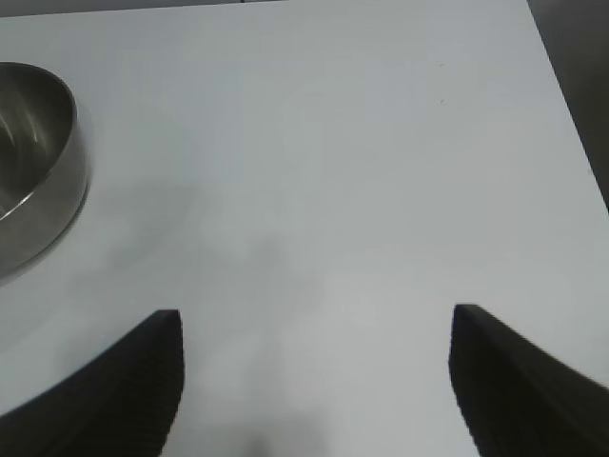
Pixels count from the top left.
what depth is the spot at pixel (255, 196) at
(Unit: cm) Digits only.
42.9
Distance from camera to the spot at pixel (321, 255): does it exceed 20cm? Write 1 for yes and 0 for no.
1
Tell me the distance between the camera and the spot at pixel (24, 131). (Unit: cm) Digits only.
45.6
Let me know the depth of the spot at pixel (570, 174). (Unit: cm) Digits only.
43.0
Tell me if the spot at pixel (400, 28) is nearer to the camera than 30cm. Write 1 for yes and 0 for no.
0
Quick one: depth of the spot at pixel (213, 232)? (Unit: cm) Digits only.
40.7
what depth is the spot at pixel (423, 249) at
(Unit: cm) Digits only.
39.1
